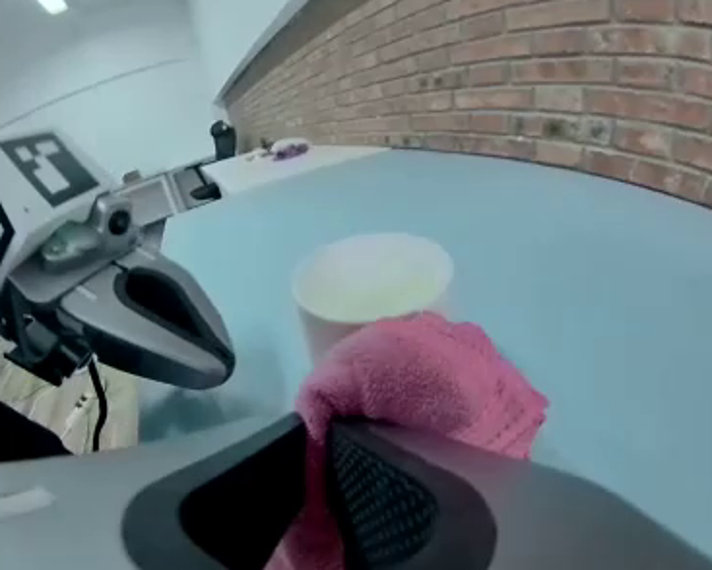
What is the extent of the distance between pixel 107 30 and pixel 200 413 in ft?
15.427

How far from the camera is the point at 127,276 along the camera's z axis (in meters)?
0.153

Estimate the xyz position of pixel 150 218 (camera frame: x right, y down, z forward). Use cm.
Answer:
(-265.4, -86.2, 321.5)

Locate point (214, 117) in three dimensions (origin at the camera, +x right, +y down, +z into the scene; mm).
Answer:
(-1770, -2151, 3154)

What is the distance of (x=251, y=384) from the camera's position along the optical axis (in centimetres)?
20.3

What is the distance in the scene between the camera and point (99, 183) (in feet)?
0.450

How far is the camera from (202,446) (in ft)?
0.222

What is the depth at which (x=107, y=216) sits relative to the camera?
13.5 cm

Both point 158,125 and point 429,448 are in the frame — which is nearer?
point 429,448

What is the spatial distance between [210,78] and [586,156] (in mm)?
3547

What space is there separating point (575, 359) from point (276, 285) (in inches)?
10.98

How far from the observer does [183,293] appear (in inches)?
7.04

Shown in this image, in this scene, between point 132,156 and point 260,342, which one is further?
point 132,156

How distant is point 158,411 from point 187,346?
0.323 ft

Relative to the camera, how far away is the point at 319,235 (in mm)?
416

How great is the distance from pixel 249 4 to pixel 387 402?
1937 mm

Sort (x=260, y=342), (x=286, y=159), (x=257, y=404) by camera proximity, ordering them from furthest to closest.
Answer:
(x=286, y=159), (x=260, y=342), (x=257, y=404)

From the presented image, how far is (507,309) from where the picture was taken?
0.764 ft

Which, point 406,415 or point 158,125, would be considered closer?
point 406,415

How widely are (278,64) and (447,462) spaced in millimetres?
1998

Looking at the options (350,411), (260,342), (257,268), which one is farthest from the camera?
(257,268)

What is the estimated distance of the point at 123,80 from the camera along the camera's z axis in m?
2.479

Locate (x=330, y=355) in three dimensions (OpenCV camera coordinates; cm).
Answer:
(-0.9, 2.6, 10.5)
